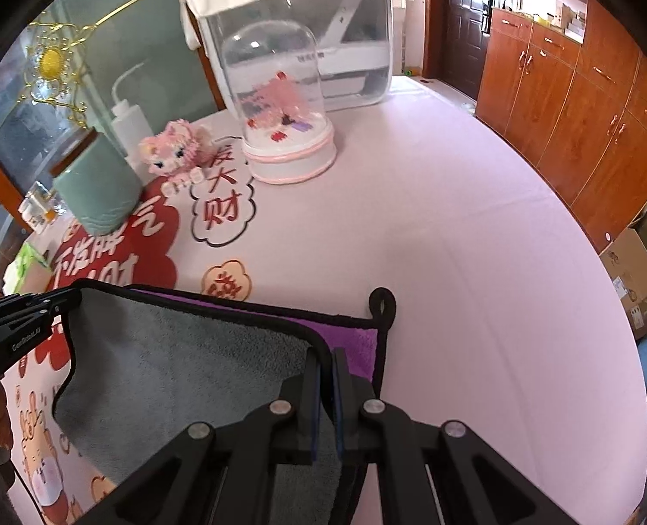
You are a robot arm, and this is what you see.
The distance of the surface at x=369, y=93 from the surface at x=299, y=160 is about 20.8 cm.
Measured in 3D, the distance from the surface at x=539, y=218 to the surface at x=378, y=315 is 23.0 cm.
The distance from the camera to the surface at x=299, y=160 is 25.5 cm.
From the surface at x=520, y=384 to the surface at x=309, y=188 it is 26.7 cm.
